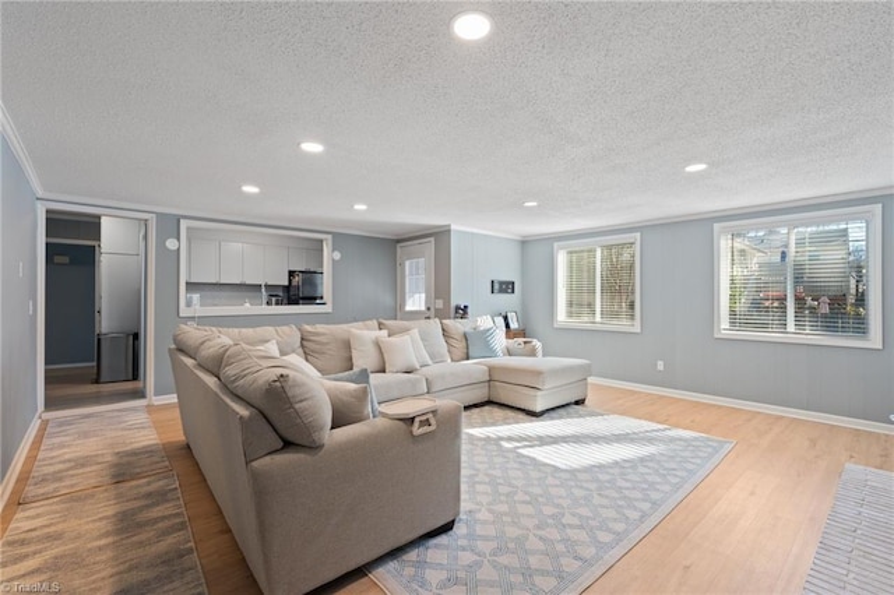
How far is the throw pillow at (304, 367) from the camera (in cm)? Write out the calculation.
Endpoints: (283, 355), (321, 377)
Real size ≈ 31.7 cm
Size in pixels = √((321 - 283)² + (377 - 355)²) = 44 px
Focal length ≈ 410 px
Distance = focal length × real size / size in pixels = 410 × 31.7 / 44 = 295.4 cm
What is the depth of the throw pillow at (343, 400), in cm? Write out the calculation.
Endpoints: (324, 390), (369, 390)
Real size ≈ 20.2 cm
Size in pixels = 369 - 324 = 45 px
Distance = focal length × real size / size in pixels = 410 × 20.2 / 45 = 184.0 cm
